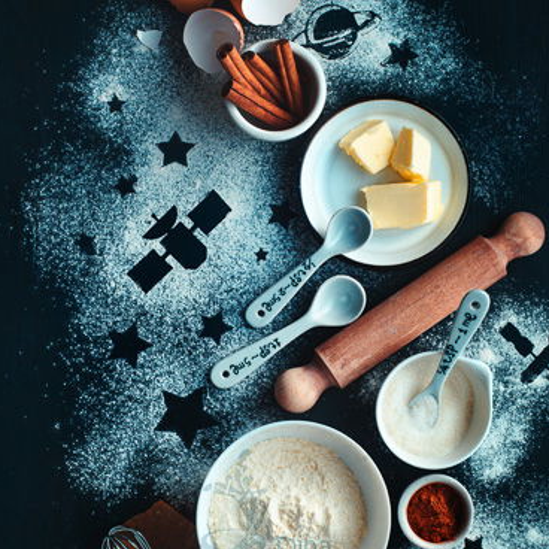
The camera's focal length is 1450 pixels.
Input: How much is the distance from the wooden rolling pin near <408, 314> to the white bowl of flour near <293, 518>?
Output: 17.2 centimetres
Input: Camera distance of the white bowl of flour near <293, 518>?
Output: 104.7 centimetres
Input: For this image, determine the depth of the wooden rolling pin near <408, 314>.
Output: 107.7 centimetres
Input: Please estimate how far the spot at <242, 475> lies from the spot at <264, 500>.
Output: 2.5 centimetres
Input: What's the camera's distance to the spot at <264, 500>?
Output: 104.8 centimetres
